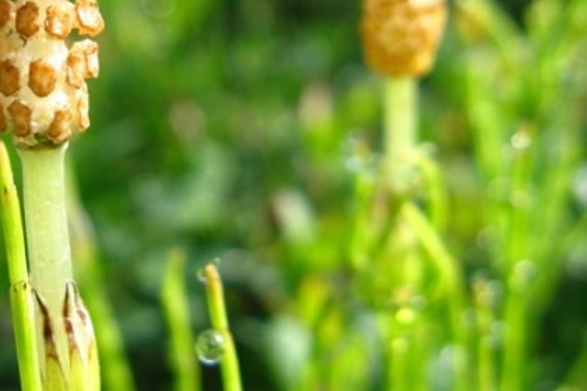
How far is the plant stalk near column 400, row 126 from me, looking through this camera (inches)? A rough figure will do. Somewhere near 7 inches.
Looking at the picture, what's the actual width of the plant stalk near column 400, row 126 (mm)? 3 millimetres, roughly.
